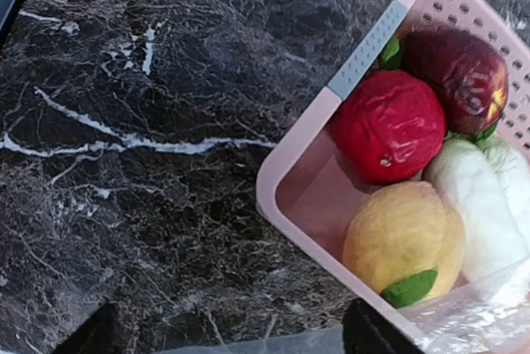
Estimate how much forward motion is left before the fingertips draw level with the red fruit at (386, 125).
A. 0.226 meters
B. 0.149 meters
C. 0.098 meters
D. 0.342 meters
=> C.
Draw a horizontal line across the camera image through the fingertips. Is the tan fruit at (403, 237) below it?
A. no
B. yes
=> A.
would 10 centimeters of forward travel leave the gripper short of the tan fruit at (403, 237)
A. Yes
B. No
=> B.
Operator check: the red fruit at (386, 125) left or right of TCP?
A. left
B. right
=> B.
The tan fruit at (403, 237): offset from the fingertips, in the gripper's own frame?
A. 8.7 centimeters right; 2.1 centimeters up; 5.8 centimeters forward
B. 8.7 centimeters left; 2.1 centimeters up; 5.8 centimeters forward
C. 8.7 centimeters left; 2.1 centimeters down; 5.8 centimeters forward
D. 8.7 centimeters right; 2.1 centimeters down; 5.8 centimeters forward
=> D.
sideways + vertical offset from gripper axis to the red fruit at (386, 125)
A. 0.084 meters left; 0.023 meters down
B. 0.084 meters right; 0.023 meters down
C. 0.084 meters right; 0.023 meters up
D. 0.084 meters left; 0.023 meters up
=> C.
